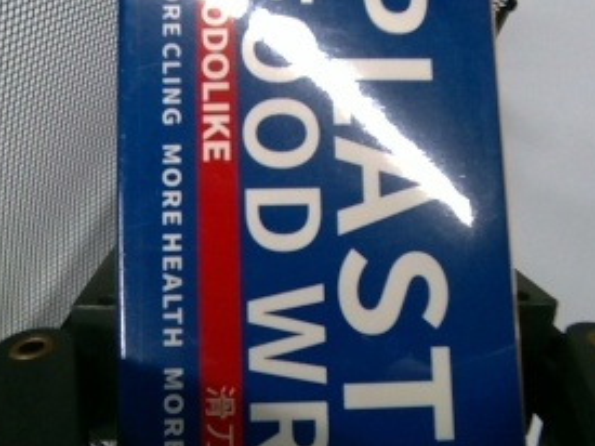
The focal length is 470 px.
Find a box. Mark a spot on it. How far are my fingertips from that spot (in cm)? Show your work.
Where the fingertips would meet: at (289, 250), depth ≈ 11.2 cm
Box: at (314, 232), depth ≈ 6.5 cm
Forward = object depth - fingertip depth = 6.5 - 11.2 = -4.7 cm
Right of the fingertips ≈ 0.0 cm
Down from the fingertips ≈ -0.5 cm
Straight-line distance = sqrt(forward^2 + right^2 + down^2) = sqrt((-4.7)^2 + 0.0^2 + (-0.5)^2) = 4.7 cm
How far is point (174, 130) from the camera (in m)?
0.07
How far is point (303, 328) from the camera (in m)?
0.06
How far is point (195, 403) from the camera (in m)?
0.06
